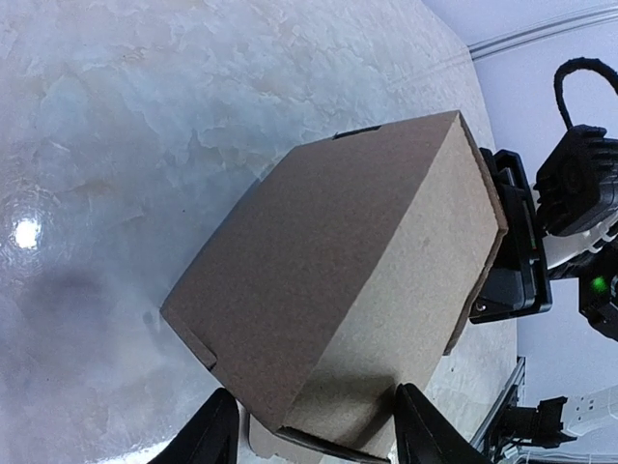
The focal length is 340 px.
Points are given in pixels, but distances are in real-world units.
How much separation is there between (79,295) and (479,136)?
0.612m

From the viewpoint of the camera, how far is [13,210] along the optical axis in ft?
0.337

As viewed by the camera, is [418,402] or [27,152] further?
[27,152]

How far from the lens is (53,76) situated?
116 mm

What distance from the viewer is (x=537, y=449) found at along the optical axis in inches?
23.77

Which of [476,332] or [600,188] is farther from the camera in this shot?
[476,332]

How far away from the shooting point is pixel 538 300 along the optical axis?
15.7 centimetres

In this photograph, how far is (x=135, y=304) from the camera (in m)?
0.138

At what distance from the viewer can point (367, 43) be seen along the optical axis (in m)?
0.307

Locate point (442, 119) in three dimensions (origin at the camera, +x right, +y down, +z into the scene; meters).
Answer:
(0.049, -0.042, 0.115)

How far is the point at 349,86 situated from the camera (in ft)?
0.891

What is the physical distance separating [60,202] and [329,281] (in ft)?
0.386

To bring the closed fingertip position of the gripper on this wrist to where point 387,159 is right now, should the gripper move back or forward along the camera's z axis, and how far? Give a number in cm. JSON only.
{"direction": "forward", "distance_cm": 2.4}

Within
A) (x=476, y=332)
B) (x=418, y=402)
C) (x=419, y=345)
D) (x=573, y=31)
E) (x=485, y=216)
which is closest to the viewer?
(x=418, y=402)

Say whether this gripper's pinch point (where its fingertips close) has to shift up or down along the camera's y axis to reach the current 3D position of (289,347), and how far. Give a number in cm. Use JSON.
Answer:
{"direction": "up", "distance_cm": 2.1}

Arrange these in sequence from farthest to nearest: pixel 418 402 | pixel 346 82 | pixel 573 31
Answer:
1. pixel 573 31
2. pixel 346 82
3. pixel 418 402

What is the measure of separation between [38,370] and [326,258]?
12.8 cm

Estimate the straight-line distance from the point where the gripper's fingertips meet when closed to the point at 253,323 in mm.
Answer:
30

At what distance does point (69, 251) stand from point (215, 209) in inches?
3.09

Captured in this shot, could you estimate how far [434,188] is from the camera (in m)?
0.103

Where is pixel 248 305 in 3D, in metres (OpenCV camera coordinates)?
(-0.020, 0.024, 0.108)

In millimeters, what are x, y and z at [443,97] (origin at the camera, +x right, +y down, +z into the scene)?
(190, -193, 434)

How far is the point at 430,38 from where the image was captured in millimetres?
448

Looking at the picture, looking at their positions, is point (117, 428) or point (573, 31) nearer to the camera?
point (117, 428)

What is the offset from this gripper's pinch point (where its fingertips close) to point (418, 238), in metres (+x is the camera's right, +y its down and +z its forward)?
(0.031, -0.049, 0.005)

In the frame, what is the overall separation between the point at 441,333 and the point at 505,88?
77.0 cm

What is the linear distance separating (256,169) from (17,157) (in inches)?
5.11
